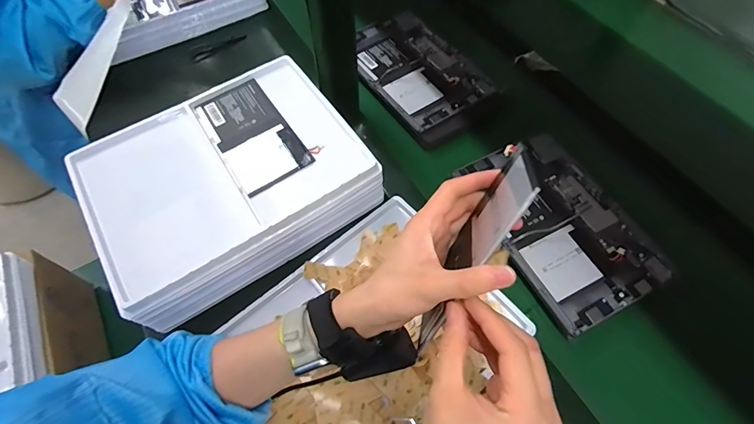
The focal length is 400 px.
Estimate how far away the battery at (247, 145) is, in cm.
53.0
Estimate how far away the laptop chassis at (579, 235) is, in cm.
52.2
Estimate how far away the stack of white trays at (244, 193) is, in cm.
53.1
